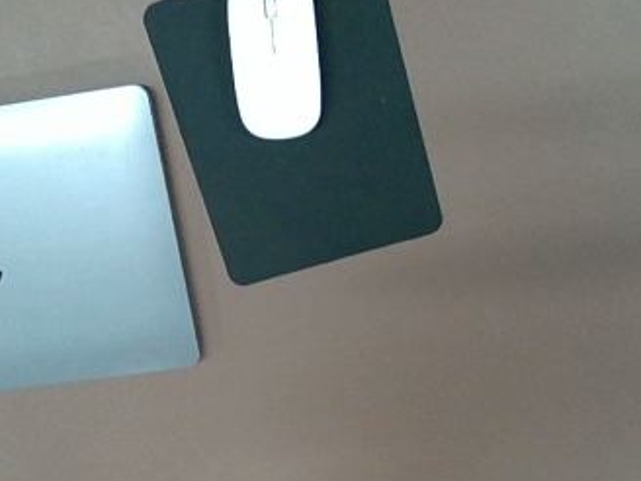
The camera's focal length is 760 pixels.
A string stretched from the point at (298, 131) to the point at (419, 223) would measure 4 in.
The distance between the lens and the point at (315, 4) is 21 in.
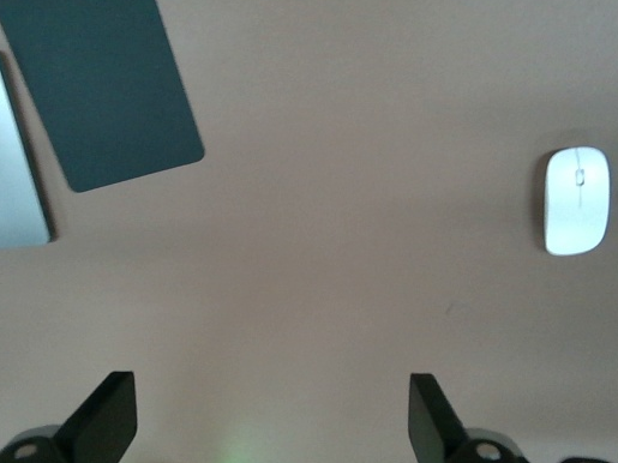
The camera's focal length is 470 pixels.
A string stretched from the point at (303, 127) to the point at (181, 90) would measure 5 in.
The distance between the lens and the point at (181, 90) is 18 in.
